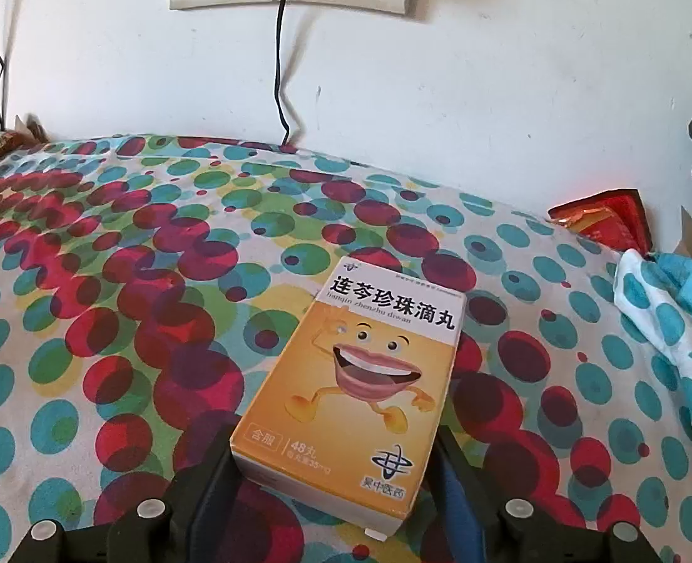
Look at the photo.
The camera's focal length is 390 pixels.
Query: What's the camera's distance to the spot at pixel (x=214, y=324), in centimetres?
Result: Estimated at 15.5 cm.
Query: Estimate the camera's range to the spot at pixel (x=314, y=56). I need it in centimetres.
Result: 23.0 cm from the camera.
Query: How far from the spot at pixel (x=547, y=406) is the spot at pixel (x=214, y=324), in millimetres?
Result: I'd say 146 mm.
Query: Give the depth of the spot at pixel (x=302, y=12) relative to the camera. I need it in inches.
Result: About 8.2 in from the camera.
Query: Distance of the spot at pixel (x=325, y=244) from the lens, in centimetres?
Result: It's about 20.0 cm away.
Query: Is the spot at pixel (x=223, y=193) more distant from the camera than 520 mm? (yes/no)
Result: no
